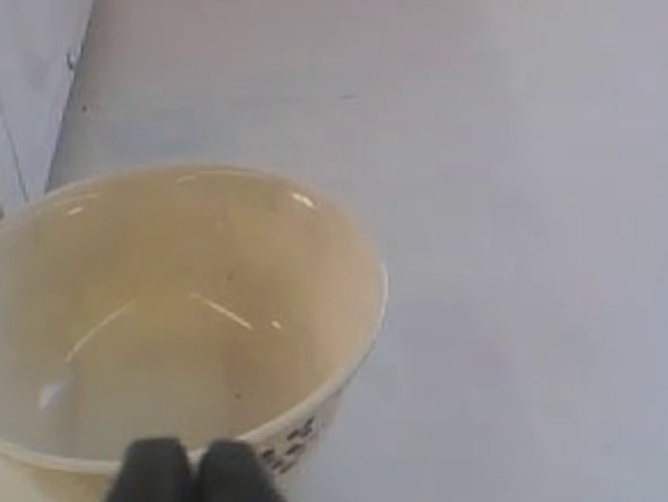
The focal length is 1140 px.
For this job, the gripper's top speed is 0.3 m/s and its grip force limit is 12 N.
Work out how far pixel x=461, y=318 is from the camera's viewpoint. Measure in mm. 397
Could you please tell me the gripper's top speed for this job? 0.3 m/s
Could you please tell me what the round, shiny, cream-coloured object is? It is a bowl.
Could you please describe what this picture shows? A glossy cream bowl with a dark pattern on its outside sits on a pale surface, with two dark gripper fingertips at the bottom edge of the view.
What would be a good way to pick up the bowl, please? Grip the rim gently and keep it level.
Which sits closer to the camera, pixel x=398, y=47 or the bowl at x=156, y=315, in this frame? bowl at x=156, y=315
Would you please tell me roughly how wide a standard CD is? About 12 cm across.
